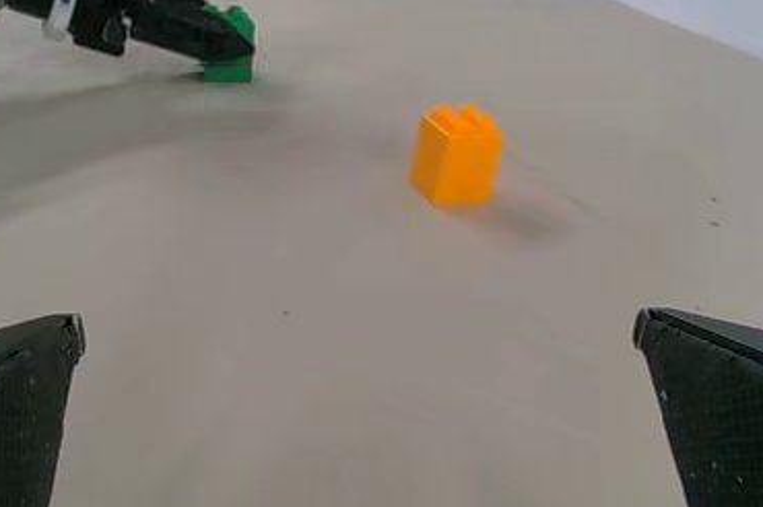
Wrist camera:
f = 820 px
measured depth of the orange-yellow cube located at (454, 153):
39.7 centimeters
the orange-yellow cube located at (454, 153) width estimate:
4.3 centimeters
the orange-yellow cube located at (454, 153)–the green cube located at (229, 71) distance:
19.1 centimeters
